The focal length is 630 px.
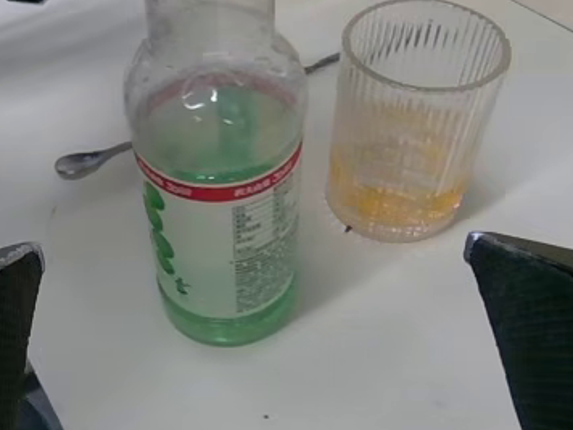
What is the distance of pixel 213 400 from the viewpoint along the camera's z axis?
260 millimetres

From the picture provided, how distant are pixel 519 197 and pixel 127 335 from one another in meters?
0.210

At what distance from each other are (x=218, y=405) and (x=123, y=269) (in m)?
0.083

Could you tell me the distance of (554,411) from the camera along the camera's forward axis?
0.086 metres

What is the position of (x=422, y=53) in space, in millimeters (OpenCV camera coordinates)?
(63, -75, 307)

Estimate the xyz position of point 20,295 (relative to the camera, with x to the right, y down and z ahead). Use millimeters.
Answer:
(-39, 12, 89)

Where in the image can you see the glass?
(417, 118)

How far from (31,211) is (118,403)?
0.121 meters

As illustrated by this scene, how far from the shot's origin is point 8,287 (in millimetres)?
84

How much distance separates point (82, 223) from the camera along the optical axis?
31.7 cm

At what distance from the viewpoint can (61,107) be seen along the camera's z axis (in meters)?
0.376

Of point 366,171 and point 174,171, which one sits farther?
point 366,171

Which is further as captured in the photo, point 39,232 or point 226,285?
point 39,232

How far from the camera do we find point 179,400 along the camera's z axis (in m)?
0.259

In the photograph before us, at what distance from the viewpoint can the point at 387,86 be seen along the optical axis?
25.7 centimetres

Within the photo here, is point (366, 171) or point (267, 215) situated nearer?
point (267, 215)

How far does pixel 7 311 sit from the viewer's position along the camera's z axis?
0.083m

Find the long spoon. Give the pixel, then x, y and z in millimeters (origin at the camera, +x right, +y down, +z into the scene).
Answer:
(103,157), at (-103, -33, 347)

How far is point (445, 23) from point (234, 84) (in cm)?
14.4
